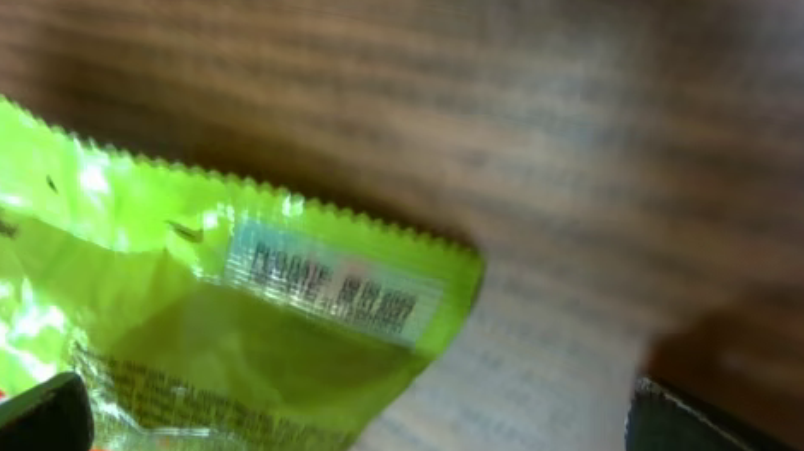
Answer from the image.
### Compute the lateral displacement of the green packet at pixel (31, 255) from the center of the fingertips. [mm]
left by 68 mm

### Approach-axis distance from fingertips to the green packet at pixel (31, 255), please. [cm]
2.9 cm

